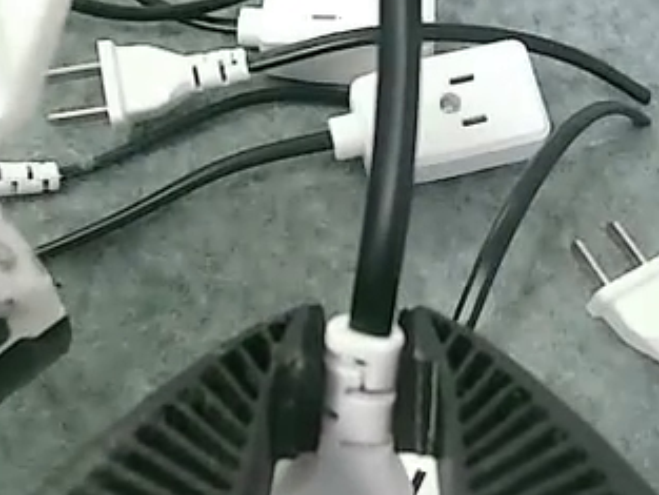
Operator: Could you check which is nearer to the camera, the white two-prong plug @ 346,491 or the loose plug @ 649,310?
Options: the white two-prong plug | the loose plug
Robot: the white two-prong plug
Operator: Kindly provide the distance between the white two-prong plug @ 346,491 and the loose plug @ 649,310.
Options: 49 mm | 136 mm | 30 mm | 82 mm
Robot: 136 mm
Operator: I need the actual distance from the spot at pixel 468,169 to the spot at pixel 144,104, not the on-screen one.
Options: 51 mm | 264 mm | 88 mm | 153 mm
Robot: 88 mm
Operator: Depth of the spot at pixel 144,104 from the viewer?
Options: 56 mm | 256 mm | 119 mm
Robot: 256 mm
